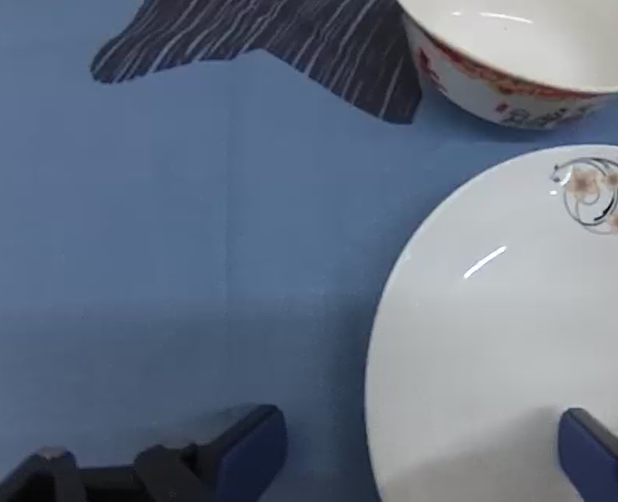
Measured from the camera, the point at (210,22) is 0.264 m away.
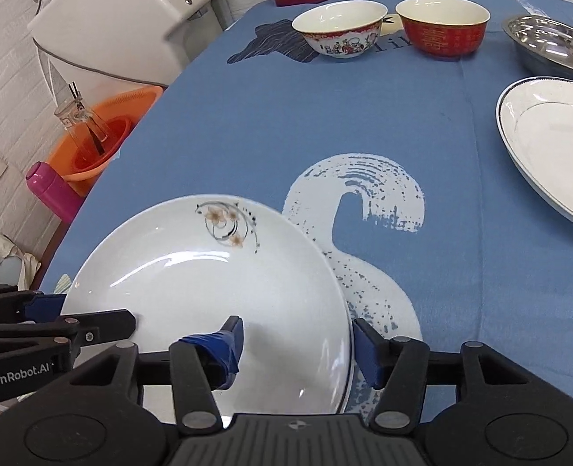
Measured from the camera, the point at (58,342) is 0.112 m away.
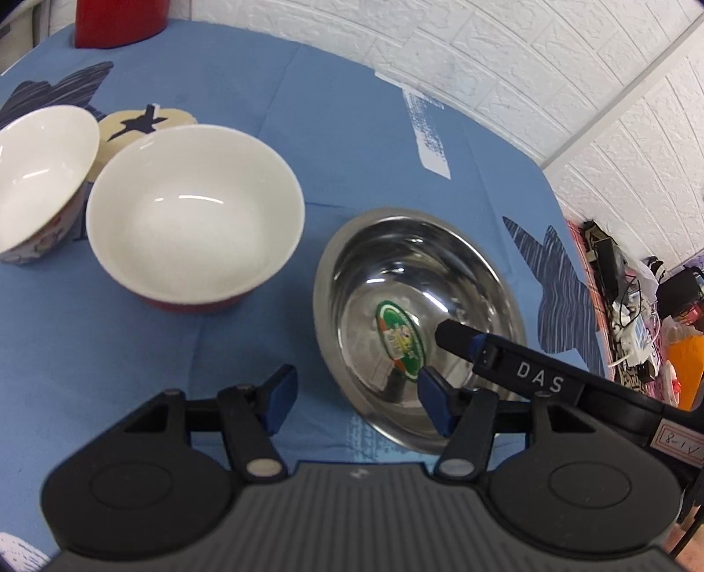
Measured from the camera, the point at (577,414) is 0.075 m away.
